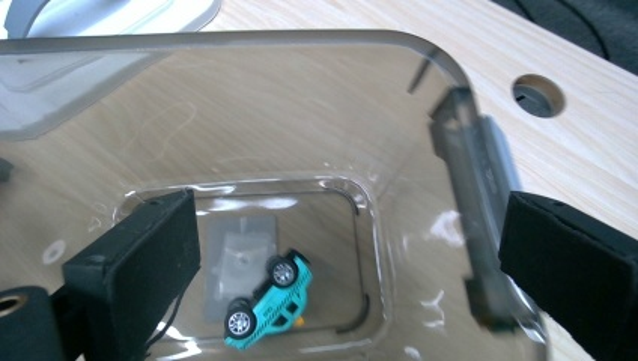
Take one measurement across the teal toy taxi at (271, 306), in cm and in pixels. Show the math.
True size ≈ 2.9 cm
Opposite edges: (255, 291), (292, 324)
Size in the image = √((292 - 255)² + (324 - 291)²) = 50 px
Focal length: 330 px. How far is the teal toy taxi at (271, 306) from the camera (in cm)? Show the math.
Distance from the camera = focal length · true size / size in the image = 330 · 2.9 / 50 = 19.1 cm
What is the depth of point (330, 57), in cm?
15.8
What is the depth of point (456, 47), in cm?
32.4
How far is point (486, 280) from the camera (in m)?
0.123
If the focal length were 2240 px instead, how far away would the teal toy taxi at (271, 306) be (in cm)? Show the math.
Distance from the camera = focal length · true size / size in the image = 2240 · 2.9 / 50 = 129.9 cm
